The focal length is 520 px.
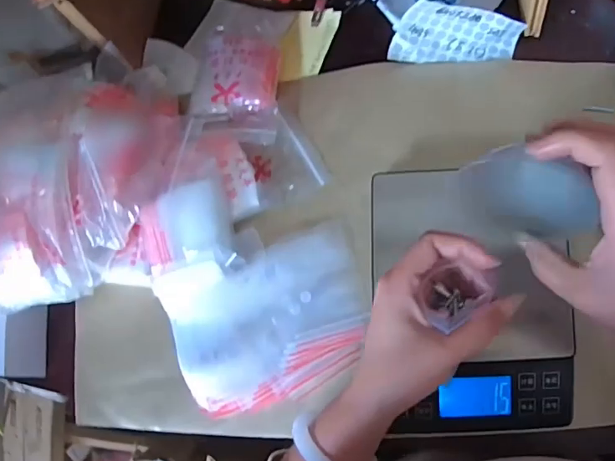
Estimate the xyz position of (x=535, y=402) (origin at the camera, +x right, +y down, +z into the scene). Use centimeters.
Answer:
(18.1, 14.0, 37.0)

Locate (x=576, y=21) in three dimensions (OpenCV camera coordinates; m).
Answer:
(0.273, -0.235, 0.469)

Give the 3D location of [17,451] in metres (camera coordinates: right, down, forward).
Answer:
(-0.473, 0.312, 0.653)

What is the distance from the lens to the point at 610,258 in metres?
0.227

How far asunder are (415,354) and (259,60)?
1.152ft

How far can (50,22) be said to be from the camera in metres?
0.531

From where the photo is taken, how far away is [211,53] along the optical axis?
51.4 cm

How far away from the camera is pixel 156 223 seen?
47.2 centimetres

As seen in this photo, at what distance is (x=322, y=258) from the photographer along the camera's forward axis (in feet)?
1.537

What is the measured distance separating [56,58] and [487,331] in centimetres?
59.4

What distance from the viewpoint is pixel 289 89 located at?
0.530m

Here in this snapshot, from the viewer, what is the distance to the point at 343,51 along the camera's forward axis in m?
0.527

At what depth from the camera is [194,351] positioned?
1.507ft

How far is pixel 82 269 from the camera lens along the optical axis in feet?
1.476
